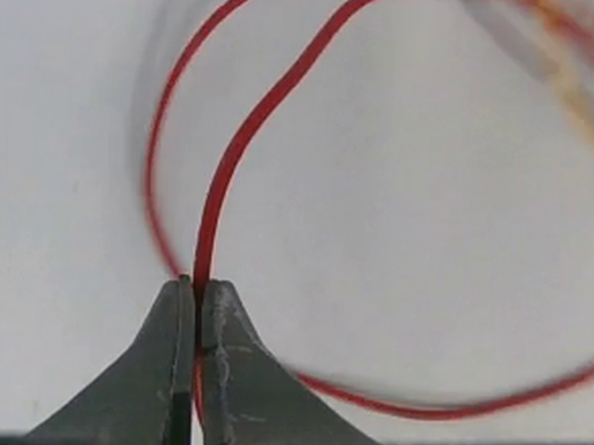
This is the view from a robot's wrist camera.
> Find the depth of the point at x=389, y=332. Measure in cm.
Around 25.9 centimetres.
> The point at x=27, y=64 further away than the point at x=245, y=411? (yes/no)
Yes.
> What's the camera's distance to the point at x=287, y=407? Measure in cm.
Around 9.0 centimetres.
